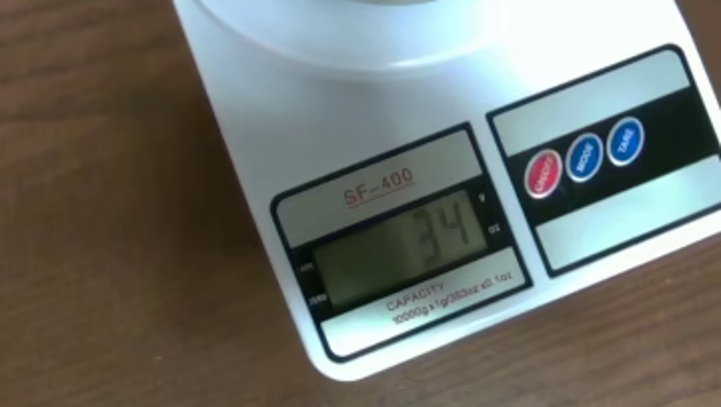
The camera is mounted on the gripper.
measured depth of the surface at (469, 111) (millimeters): 207
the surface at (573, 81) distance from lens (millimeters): 209
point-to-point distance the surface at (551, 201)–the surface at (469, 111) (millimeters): 39
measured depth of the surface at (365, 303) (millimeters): 201
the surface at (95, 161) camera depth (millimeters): 226
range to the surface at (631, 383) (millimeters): 210
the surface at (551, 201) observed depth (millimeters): 206
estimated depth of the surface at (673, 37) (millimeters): 210
